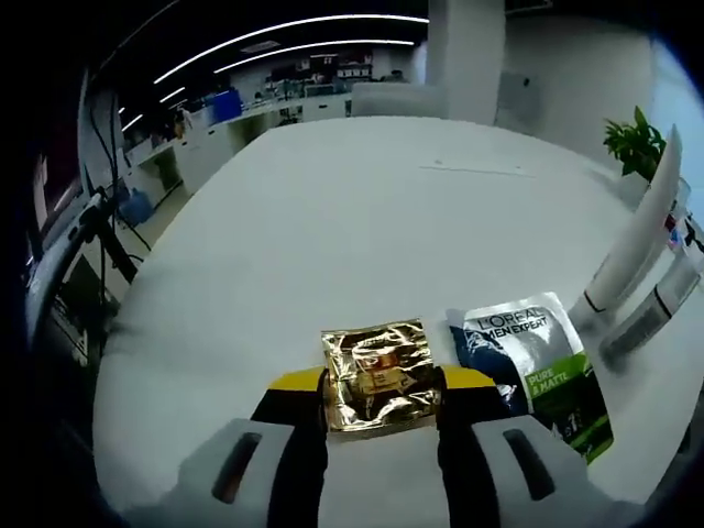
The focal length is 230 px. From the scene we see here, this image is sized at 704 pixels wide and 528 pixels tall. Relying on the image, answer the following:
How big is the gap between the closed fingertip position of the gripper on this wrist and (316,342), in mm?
46

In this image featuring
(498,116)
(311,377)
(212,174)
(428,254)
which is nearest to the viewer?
(311,377)

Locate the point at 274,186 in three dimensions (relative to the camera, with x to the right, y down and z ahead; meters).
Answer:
(-0.156, -0.132, 0.324)

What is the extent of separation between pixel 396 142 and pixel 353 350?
1.592 feet

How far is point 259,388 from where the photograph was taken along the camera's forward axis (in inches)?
4.93

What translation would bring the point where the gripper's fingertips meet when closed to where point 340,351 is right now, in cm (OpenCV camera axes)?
(-1.8, -0.2, 0.9)

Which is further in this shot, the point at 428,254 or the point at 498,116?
the point at 498,116

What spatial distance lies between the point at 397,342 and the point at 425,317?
1.54 inches

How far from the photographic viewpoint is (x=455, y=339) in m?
0.15

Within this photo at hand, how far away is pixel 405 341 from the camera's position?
0.442 feet

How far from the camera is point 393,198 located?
0.28 meters

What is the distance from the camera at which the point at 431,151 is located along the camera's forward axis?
0.43m

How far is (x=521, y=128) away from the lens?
6.803ft

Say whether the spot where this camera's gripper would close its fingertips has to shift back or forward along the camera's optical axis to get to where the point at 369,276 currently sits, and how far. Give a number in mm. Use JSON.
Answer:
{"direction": "forward", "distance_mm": 68}

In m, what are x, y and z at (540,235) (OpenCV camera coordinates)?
(0.209, -0.043, 0.235)

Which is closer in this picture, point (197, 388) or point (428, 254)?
point (197, 388)

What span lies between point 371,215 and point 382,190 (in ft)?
0.20

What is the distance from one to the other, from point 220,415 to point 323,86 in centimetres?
331.7

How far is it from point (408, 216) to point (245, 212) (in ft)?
0.70

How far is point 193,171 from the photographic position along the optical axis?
175.2 cm

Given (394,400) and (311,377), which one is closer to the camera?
(311,377)

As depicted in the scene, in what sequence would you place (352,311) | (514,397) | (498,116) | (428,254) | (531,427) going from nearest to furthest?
(531,427), (514,397), (352,311), (428,254), (498,116)

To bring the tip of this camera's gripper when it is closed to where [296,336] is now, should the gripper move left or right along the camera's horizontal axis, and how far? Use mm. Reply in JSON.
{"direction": "left", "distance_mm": 53}

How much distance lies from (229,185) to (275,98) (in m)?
4.97

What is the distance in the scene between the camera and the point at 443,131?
59.1cm

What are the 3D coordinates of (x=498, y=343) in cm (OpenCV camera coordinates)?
(8.8, 5.2, 14.1)

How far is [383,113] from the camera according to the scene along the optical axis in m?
0.85
